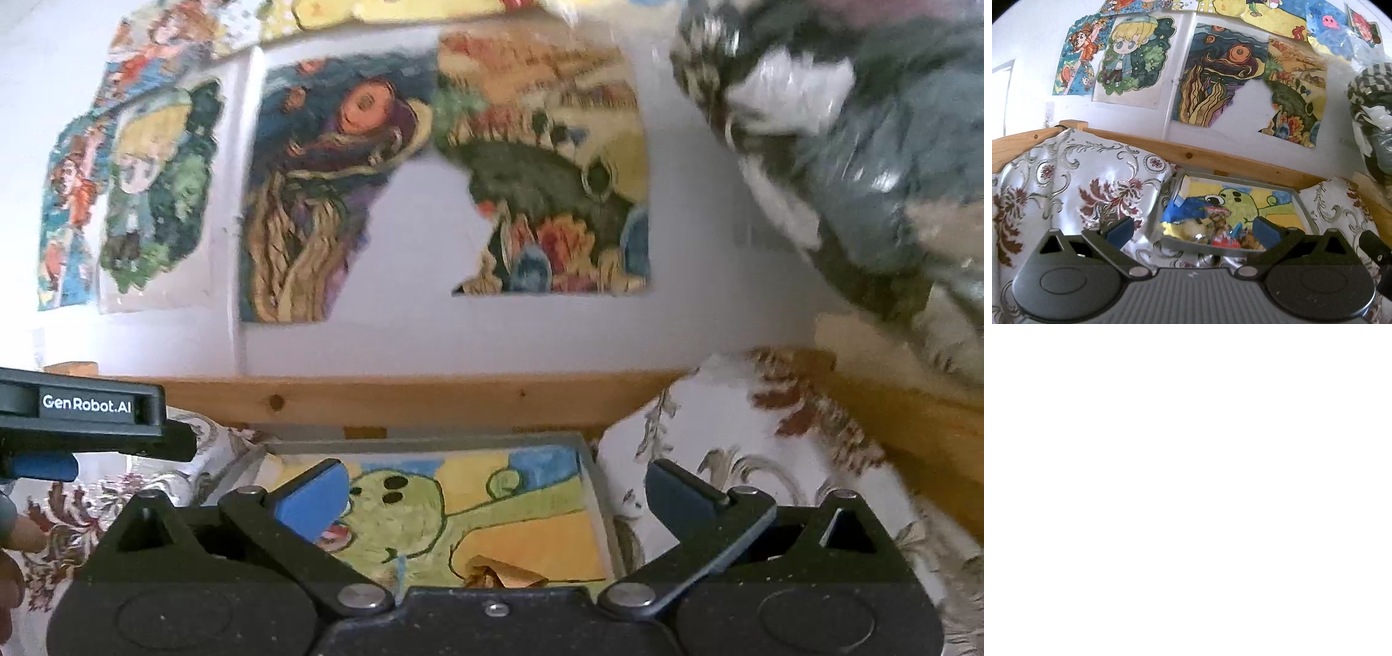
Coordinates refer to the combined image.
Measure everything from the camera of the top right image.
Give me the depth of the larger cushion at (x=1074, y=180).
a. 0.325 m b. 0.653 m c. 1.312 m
a
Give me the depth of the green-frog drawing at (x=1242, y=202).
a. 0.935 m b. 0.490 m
b
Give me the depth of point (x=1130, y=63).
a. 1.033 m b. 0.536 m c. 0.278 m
b
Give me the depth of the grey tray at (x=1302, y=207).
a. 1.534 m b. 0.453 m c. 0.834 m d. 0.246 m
b
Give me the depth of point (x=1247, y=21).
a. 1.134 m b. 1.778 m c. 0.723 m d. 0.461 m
d
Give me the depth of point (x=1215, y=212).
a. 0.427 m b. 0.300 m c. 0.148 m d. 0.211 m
a
